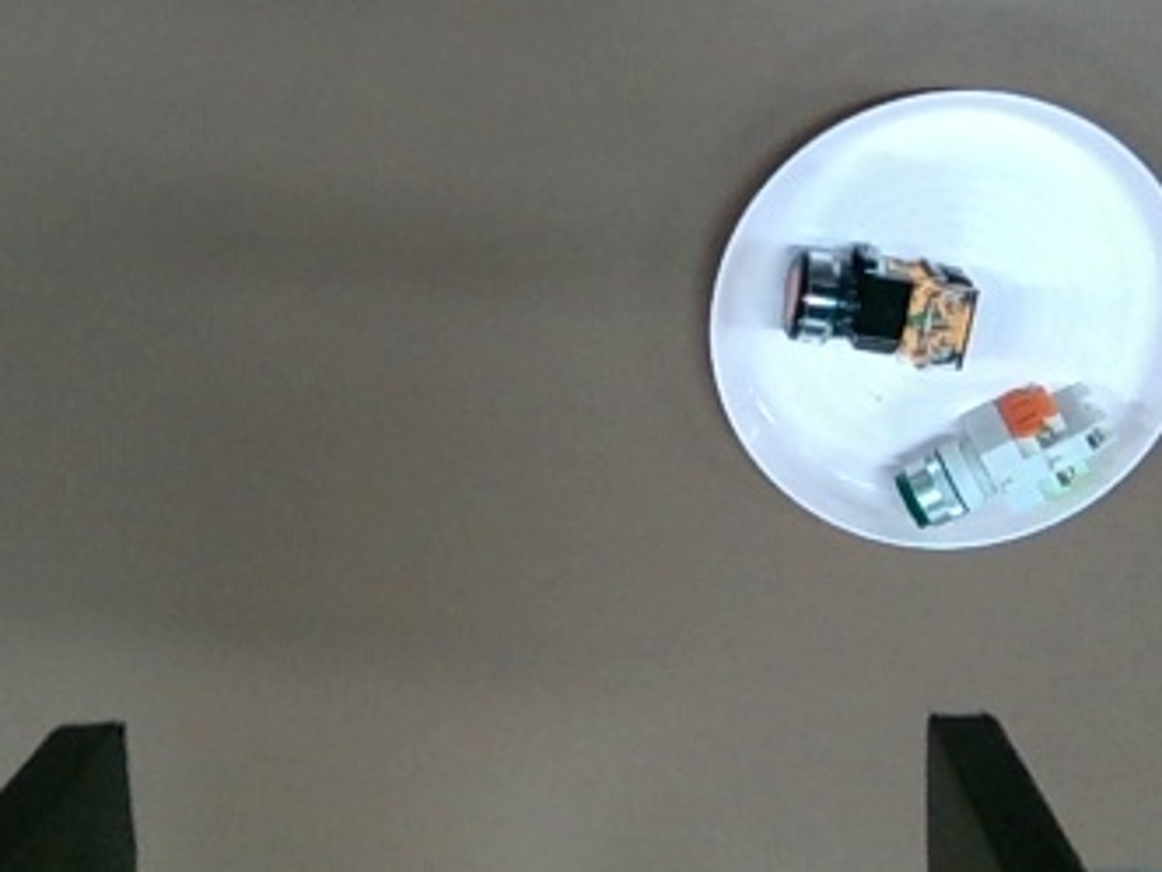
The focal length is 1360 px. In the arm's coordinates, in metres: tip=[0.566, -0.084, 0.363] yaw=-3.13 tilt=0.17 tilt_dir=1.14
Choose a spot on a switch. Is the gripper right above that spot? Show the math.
Switch: at (887, 299)
Going straight down, the gripper lands at: (649, 146)
Error right in the image ~ 0.089 m
Error up in the image ~ -0.053 m
Image right, in the arm's axes = (cos(yaw), sin(yaw)) = (cos(-3.13), sin(-3.13)) = (-1.000, -0.012)
Image up, in the arm's axes = (-sin(yaw), cos(yaw)) = (0.012, -1.000)
Move = error right * image right + error up * image up = 0.089 * (-1.000, -0.012) + (-0.053) * (0.012, -1.000) = (-0.090, 0.052) m
Goal = tip + move = (0.566, -0.084) + (-0.090, 0.052) = (0.476, -0.032) m
Length of the move = sqrt((-0.090)**2 + 0.052**2) = 0.104 m
Lined up (within 0.02 m)? 0.104 >= 0.02, so no
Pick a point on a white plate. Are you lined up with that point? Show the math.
White plate: at (1069, 218)
Going straight down, the gripper lands at: (649, 146)
Error right in the image ~ 0.159 m
Error up in the image ~ -0.027 m
Image right, in the arm's axes = (cos(yaw), sin(yaw)) = (cos(-3.13), sin(-3.13)) = (-1.000, -0.012)
Image up, in the arm's axes = (-sin(yaw), cos(yaw)) = (0.012, -1.000)
Move = error right * image right + error up * image up = 0.159 * (-1.000, -0.012) + (-0.027) * (0.012, -1.000) = (-0.159, 0.025) m
Goal = tip + move = (0.566, -0.084) + (-0.159, 0.025) = (0.407, -0.059) m
Length of the move = sqrt((-0.159)**2 + 0.025**2) = 0.161 m
Lined up (within 0.02 m)? 0.161 >= 0.02, so no
